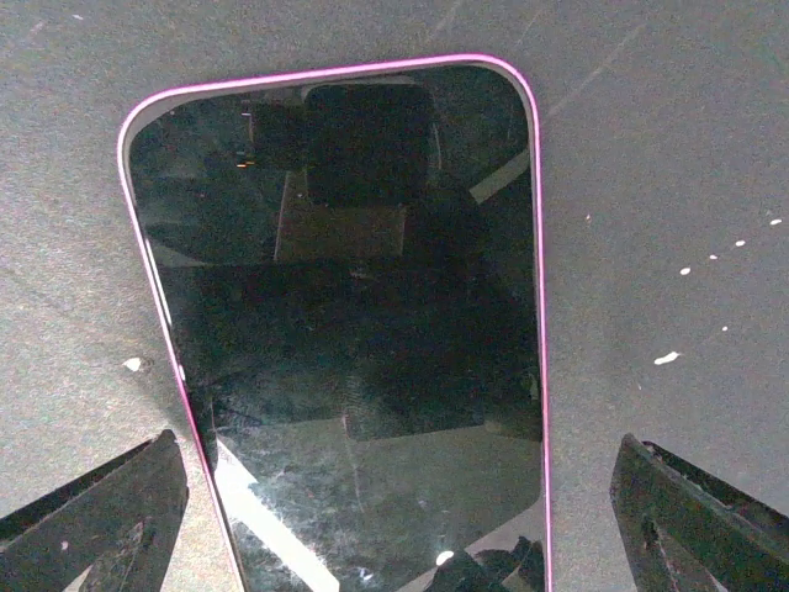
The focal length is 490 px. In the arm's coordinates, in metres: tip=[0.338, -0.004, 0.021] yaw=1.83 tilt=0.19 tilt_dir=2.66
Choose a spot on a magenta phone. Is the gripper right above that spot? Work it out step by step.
Magenta phone: at (358, 333)
Where the gripper would land: (393, 435)
Offset right in the image ≈ -0.007 m
Offset up in the image ≈ 0.025 m
Image right, in the arm's axes = (cos(yaw), sin(yaw)) = (cos(1.83), sin(1.83)) = (-0.256, 0.967)
Image up, in the arm's axes = (-sin(yaw), cos(yaw)) = (-0.967, -0.256)
Move = offset right × image right + offset up × image up = -0.007 × (-0.256, 0.967) + 0.025 × (-0.967, -0.256) = (-0.022, -0.013) m
Target = tip + move = (0.338, -0.004) + (-0.022, -0.013) = (0.316, -0.017) m
Length of the move = √((-0.022)² + (-0.013)²) = 0.026 m
Lined up (within 0.02 m)? 0.026 ≥ 0.02, so no
